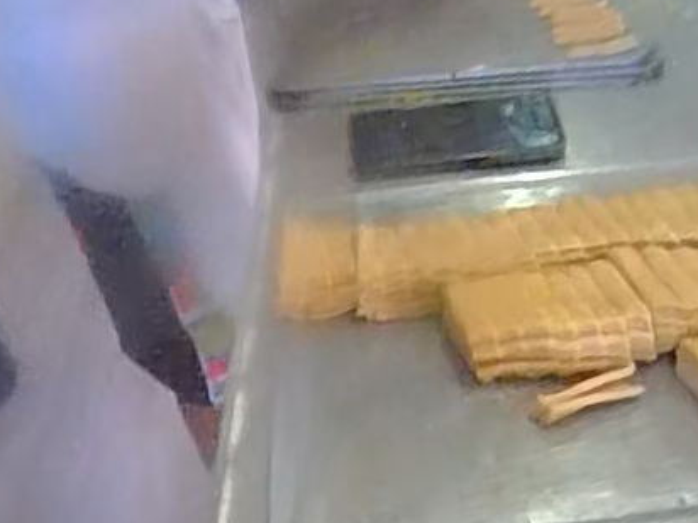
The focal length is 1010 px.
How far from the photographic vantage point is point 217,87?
3.542 feet

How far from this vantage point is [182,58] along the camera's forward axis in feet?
3.487

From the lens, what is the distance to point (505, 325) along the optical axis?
0.593m

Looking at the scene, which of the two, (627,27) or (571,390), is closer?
(571,390)

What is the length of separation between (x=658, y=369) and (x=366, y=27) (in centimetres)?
65.4

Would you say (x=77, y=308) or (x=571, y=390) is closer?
(x=571, y=390)

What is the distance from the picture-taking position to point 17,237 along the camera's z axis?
1.747 m

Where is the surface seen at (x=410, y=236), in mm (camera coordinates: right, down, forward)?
(42, -17, 678)

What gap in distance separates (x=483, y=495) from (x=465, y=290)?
0.146 meters

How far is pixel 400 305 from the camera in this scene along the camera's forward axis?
2.114 ft

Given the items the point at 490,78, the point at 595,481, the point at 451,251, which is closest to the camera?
the point at 595,481

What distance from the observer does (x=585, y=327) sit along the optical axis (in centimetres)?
58.8

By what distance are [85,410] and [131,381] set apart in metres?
0.099

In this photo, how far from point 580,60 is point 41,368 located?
1267 mm

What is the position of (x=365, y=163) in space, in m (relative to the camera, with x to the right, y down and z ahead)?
(0.013, -0.076, 0.776)

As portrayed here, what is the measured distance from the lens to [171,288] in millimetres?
1128

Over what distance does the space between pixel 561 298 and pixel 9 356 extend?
1.419m

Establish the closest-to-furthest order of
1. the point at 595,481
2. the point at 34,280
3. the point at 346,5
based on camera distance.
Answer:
the point at 595,481, the point at 346,5, the point at 34,280

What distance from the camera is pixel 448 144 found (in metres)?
0.792

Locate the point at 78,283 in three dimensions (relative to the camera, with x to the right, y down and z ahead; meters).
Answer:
(-0.464, 0.038, 1.775)

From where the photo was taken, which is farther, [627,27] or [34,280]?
[34,280]

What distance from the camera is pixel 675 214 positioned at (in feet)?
2.129

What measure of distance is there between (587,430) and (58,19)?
2.327ft
